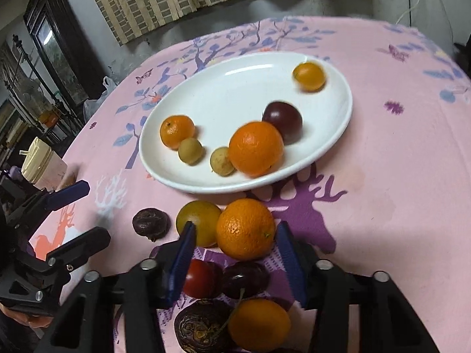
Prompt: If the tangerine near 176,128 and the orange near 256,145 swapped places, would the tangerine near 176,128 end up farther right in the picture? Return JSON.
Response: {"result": "yes"}

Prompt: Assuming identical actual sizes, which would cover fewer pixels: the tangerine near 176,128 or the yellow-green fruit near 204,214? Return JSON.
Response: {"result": "the tangerine"}

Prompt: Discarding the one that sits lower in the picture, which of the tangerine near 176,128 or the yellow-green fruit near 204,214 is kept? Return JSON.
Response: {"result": "the tangerine"}

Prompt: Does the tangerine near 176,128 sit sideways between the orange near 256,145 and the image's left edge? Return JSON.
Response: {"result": "yes"}

